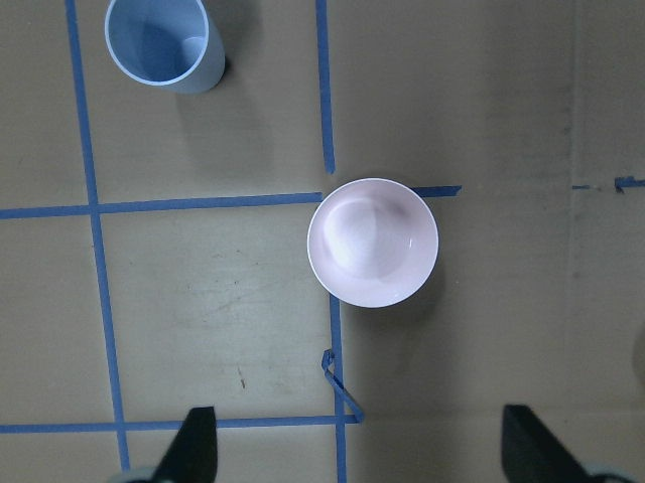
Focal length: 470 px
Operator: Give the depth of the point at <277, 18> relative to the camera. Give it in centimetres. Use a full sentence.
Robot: Looking through the camera, the point at <277, 18> is about 44.0 cm away.
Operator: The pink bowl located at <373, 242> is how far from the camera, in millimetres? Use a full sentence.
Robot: Along the camera's viewing axis, the pink bowl located at <373, 242> is 468 mm out.
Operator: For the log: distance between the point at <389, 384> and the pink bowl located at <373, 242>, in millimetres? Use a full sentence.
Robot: The distance separating the point at <389, 384> and the pink bowl located at <373, 242> is roughly 156 mm.
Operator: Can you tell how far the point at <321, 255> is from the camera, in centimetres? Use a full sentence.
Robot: From the lens, the point at <321, 255> is about 45.5 cm away.
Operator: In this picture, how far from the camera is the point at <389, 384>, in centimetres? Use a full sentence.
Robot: Seen from the camera, the point at <389, 384> lies at a depth of 49.5 cm.
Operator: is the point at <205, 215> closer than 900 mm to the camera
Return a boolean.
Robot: True
